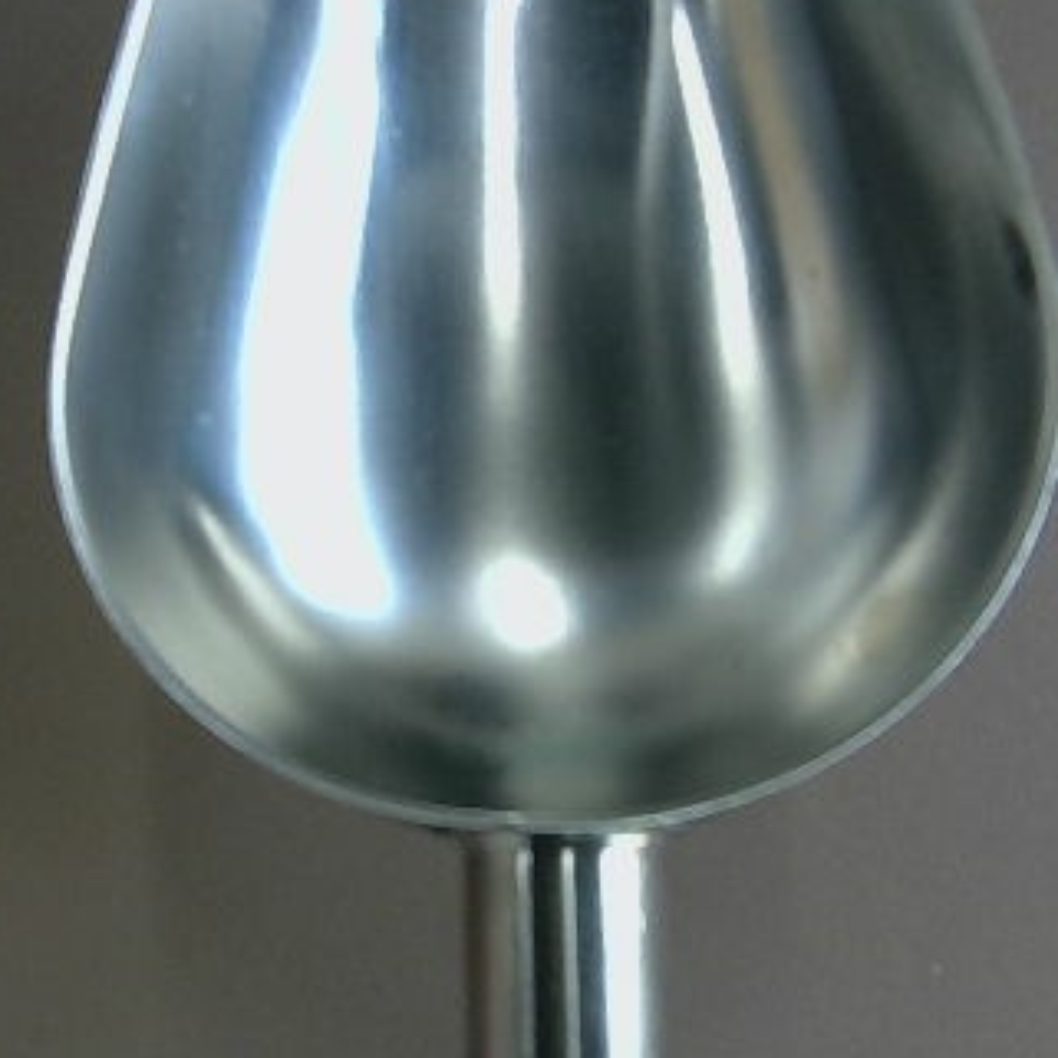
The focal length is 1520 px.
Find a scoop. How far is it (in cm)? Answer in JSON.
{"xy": [555, 423], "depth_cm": 17.4}
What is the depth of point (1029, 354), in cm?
17.9
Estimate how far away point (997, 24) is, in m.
0.229
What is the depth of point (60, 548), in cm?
23.0
